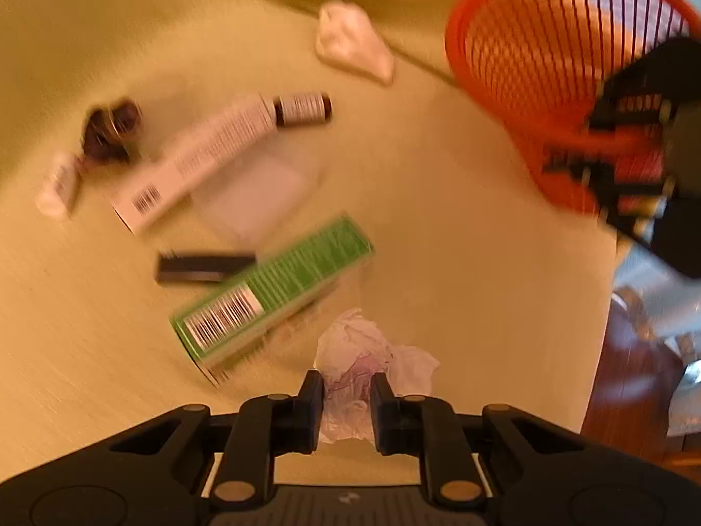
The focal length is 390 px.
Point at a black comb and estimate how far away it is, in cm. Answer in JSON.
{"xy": [202, 267], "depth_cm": 22.9}
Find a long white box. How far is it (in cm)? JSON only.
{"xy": [198, 165], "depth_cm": 22.9}
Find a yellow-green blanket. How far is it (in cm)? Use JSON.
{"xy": [461, 280], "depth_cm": 27.5}
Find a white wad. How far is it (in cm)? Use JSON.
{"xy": [352, 42], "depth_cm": 31.4}
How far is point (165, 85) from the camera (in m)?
0.285
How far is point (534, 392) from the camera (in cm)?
25.7
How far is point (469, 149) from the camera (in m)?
0.324
